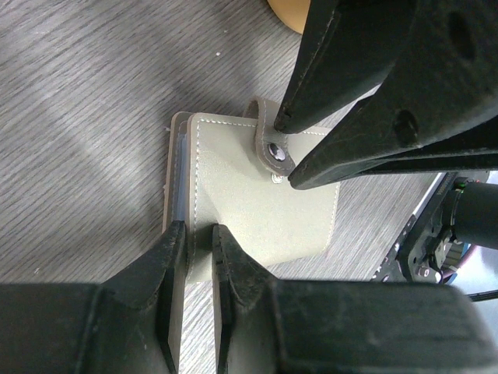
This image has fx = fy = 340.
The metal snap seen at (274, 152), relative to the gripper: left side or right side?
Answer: The metal snap seen at (274, 152)? right.
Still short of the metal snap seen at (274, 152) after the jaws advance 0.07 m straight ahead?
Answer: No
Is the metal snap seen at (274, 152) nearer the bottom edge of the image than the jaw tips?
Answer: No.
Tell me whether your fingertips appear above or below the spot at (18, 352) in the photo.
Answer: In the photo, the fingertips are above the spot at (18, 352).
